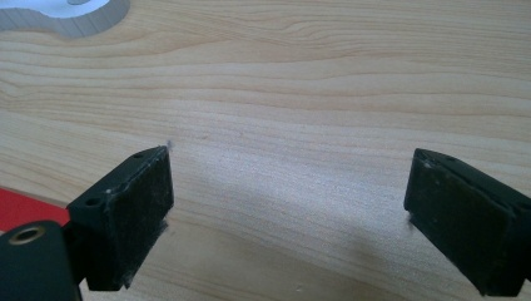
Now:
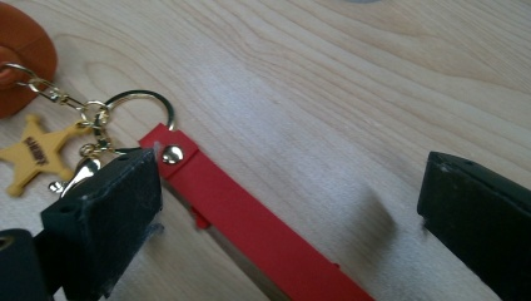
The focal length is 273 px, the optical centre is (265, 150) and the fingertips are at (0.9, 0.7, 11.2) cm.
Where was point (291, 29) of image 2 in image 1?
[43, 72]
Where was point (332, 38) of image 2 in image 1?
[76, 65]
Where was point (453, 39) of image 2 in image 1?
[171, 27]
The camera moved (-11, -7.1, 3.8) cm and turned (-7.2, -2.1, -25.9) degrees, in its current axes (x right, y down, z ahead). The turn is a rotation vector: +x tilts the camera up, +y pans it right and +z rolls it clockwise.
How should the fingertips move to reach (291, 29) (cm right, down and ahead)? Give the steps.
Match in image 1: (43, 72)
Lens distortion: small
Corrected for the turn = (43, 72) rotated by (7.2, 2.1, 25.9) degrees = (110, -56)
Disparity in x = 110 − 291 = -181 px
Pixels from centre = 110 − 265 = -155 px
Depth = (focal length × move right − pixels from centre × move ahead) / disparity = (273 × (-11) − (-155) × 3.8) / (-181) = (-3003 − (-589)) / (-181) = -2414 / (-181) = 13.3 cm
Right of the camera = (x − centre x) × depth / focal length = (291 − 265) × 13.3 / 273 = 1.3 cm
Down from the camera = (y − centre y) × depth / focal length = (29 − 150) × 13.3 / 273 = -5.9 cm
Offset = (right, down, depth) − fingertips = (1.3, -5.9, 13.3) − (0.9, 0.7, 11.2) = (0.4, -6.6, 2.1) cm
Between the fingers? no
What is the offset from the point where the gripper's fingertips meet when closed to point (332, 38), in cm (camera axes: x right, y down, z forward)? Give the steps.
Match in image 1: (76, 65)
Lens distortion: small
Corrected for the turn = (76, 65) rotated by (7.2, 2.1, 25.9) degrees = (144, -48)
Disparity in x = 144 − 332 = -188 px
Pixels from centre = 144 − 265 = -121 px
Depth = (focal length × move right − pixels from centre × move ahead) / disparity = (273 × (-11) − (-121) × 3.8) / (-188) = (-3003 − (-459.8)) / (-188) = -2543.2 / (-188) = 13.5 cm
Right of the camera = (x − centre x) × depth / focal length = (332 − 265) × 13.5 / 273 = 3.3 cm
Down from the camera = (y − centre y) × depth / focal length = (38 − 150) × 13.5 / 273 = -5.5 cm
Offset = (right, down, depth) − fingertips = (3.3, -5.5, 13.5) − (0.9, 0.7, 11.2) = (2.4, -6.2, 2.3) cm
Between the fingers? no
